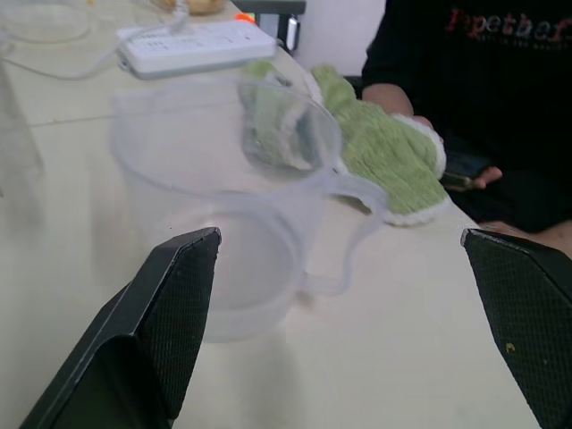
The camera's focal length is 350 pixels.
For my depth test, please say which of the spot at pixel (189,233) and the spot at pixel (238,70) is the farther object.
spot at pixel (238,70)
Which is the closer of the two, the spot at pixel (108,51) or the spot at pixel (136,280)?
spot at pixel (136,280)
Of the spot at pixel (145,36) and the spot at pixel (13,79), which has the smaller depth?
spot at pixel (13,79)
